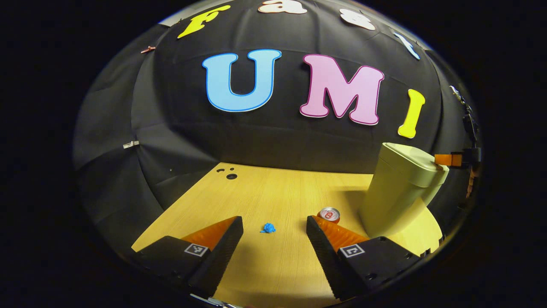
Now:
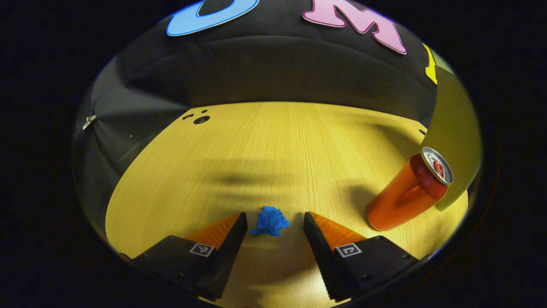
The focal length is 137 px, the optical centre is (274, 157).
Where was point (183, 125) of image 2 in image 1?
[217, 177]
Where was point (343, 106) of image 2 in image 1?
[323, 171]
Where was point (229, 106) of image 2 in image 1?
[249, 167]
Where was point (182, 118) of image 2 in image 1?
[216, 170]
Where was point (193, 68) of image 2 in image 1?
[228, 139]
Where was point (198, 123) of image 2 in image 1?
[228, 178]
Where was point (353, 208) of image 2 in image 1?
[302, 228]
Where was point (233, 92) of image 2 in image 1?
[253, 160]
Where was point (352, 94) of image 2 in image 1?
[329, 163]
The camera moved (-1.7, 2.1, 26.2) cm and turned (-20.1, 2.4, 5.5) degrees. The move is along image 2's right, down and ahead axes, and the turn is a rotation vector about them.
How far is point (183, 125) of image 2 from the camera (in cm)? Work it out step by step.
Same point in image 1: (217, 177)
Lens distortion: too large to triangulate
Depth ≈ 31.3 cm
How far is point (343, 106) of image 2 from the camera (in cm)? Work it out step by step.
Same point in image 1: (323, 171)
Lens distortion: too large to triangulate
Depth ≈ 38.4 cm
